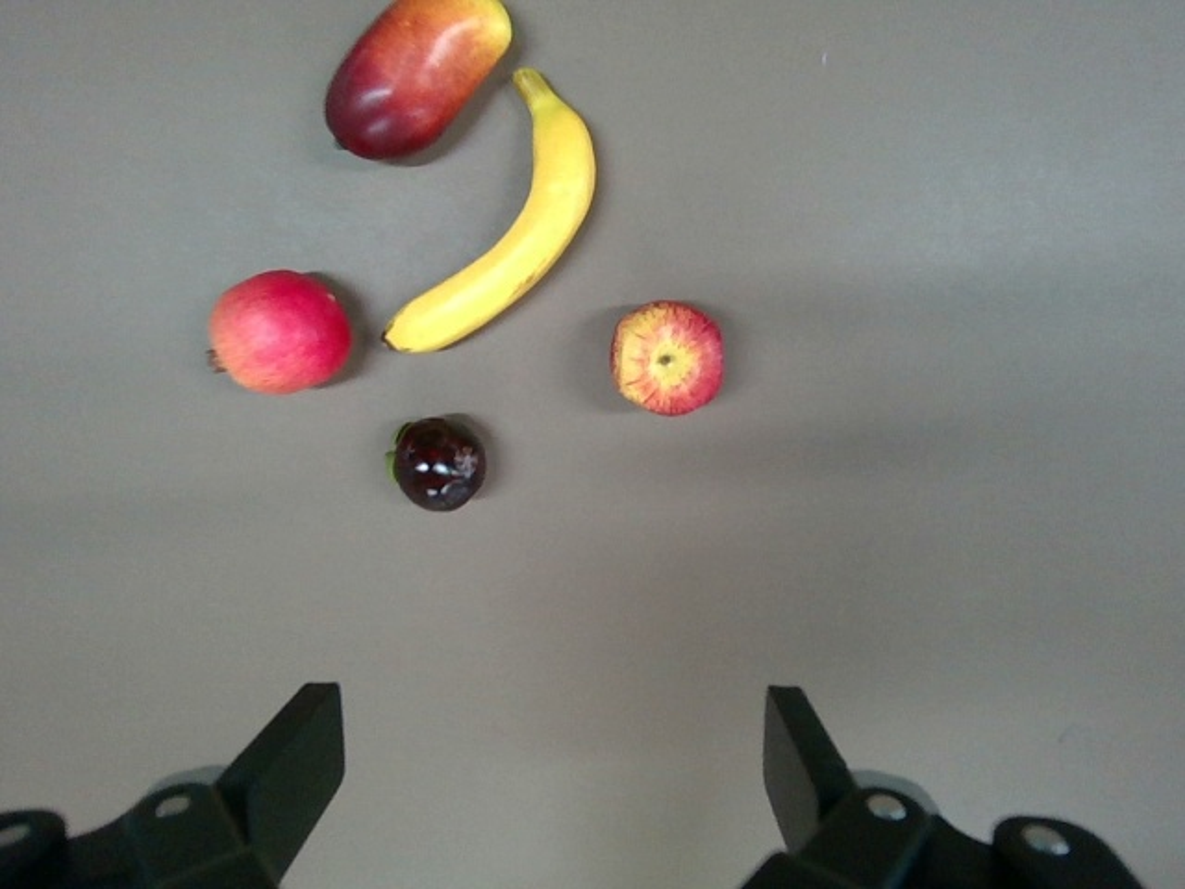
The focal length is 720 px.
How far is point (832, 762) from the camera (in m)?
0.12
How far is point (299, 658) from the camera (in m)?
0.54
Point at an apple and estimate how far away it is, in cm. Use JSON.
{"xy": [669, 347], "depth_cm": 42.4}
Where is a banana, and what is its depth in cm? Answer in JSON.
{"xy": [467, 300], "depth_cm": 44.1}
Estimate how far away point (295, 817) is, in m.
0.13
